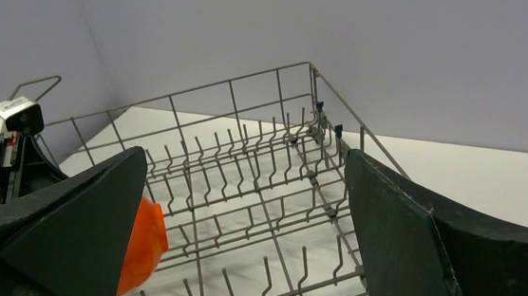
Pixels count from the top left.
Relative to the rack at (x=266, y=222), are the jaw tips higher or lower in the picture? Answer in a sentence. In the picture, the jaw tips appear higher than the rack at (x=266, y=222).
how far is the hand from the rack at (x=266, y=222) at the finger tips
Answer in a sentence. Measured from the fingertips, the rack at (x=266, y=222) is 17.3in away.
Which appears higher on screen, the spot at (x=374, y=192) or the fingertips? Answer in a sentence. In the image, the fingertips appear higher than the spot at (x=374, y=192).
